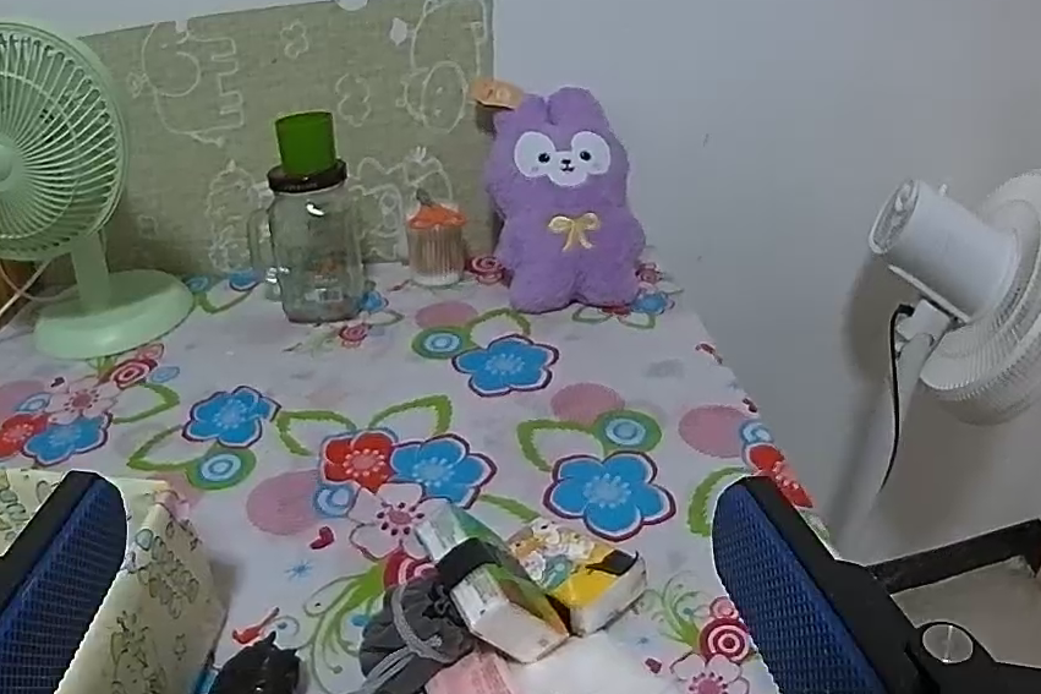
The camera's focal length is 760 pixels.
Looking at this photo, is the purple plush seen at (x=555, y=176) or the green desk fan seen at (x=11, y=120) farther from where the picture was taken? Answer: purple plush
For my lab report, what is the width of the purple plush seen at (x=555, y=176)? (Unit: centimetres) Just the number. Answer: 12.1
